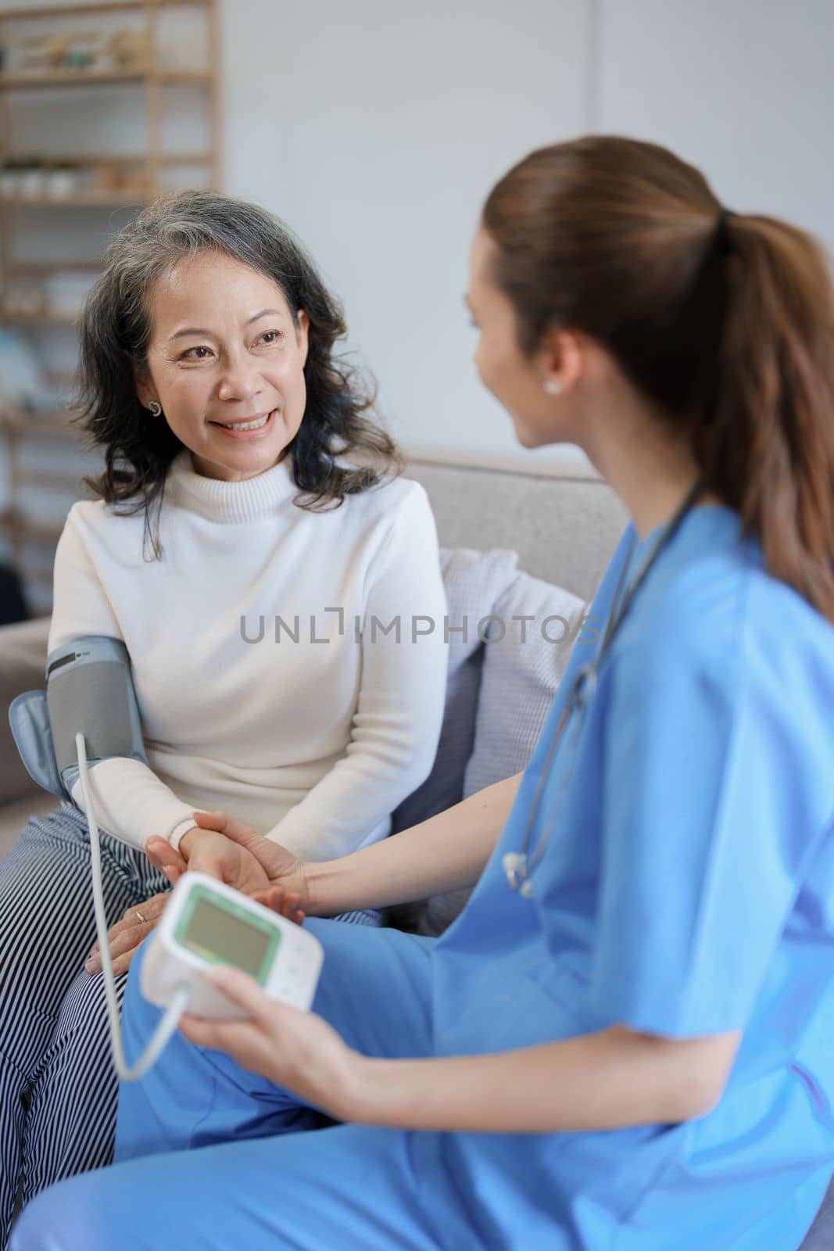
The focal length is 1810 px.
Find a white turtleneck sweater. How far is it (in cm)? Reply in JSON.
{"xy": [255, 687], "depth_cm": 164.6}
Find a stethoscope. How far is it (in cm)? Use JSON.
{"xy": [581, 704], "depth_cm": 115.4}
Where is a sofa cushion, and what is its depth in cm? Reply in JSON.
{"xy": [514, 696], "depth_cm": 174.9}
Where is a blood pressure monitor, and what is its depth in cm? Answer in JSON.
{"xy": [227, 941], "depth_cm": 115.3}
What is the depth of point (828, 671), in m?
1.09
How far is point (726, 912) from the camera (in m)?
1.07
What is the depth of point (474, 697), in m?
1.81
